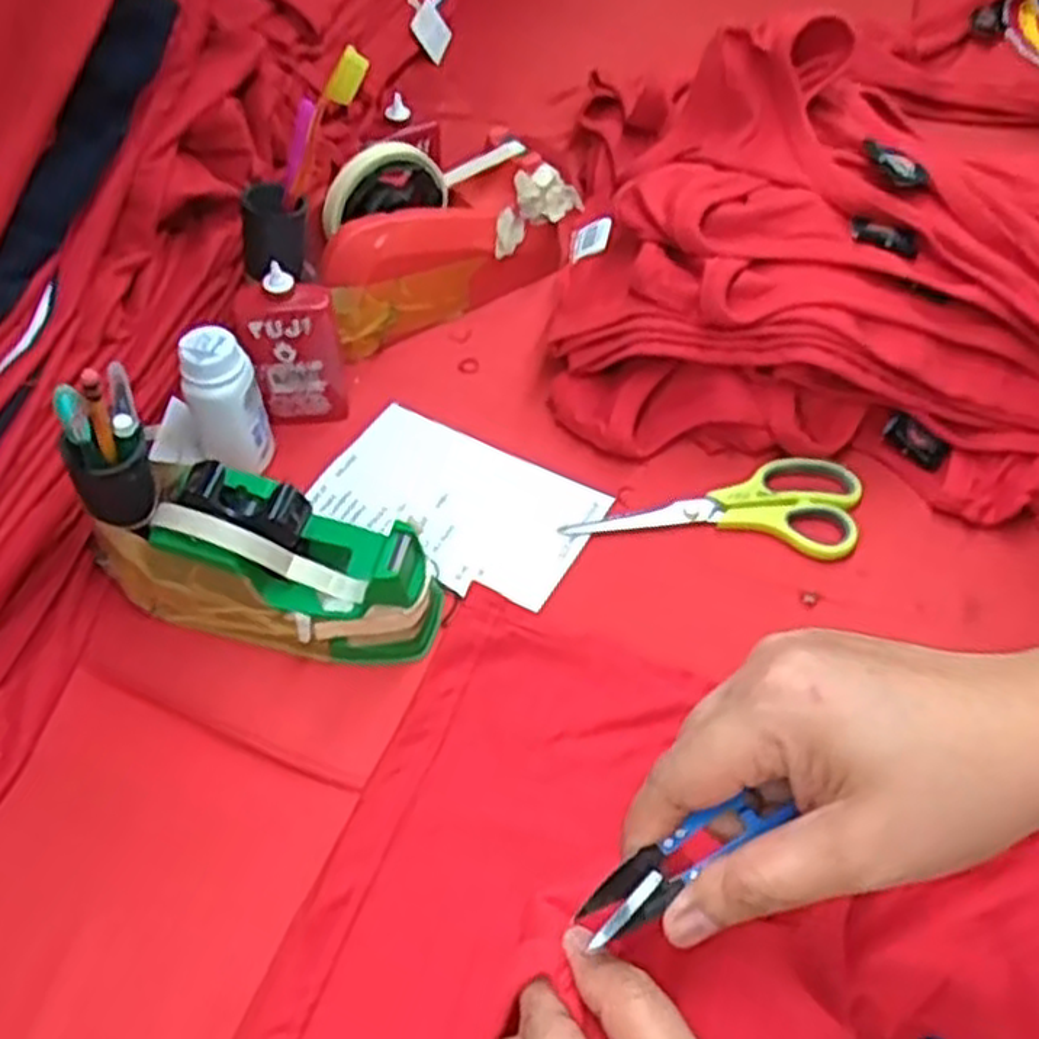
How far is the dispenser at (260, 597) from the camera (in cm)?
54.2
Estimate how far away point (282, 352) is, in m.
0.610
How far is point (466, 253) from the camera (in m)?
0.661
